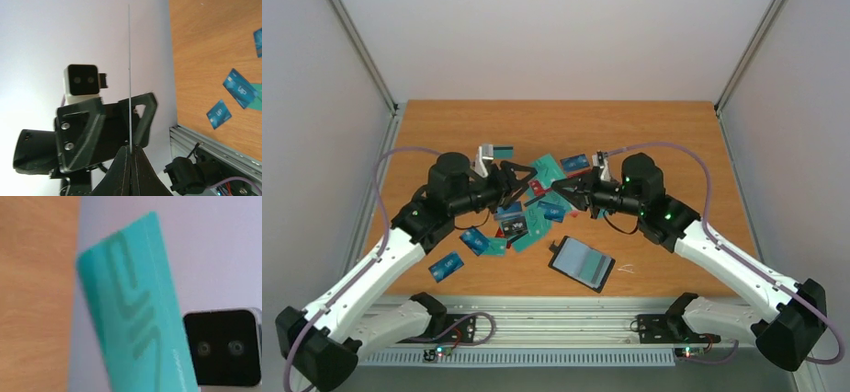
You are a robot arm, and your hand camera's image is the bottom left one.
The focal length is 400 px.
Of pixel (215, 314) and pixel (143, 352), the one sitting further away is pixel (215, 314).
Pixel (103, 382) has a depth from the camera of 0.781 meters.
Pixel (103, 382) and pixel (39, 230) sit about 0.325 meters from each other.
The straight-line distance between pixel (215, 314) and pixel (192, 196) is 0.582 meters.
The camera's distance to pixel (24, 243) is greater than its distance to pixel (176, 368) by 0.465 meters.
The 3D distance between pixel (143, 352) and pixel (176, 368) comes to 0.020 meters.
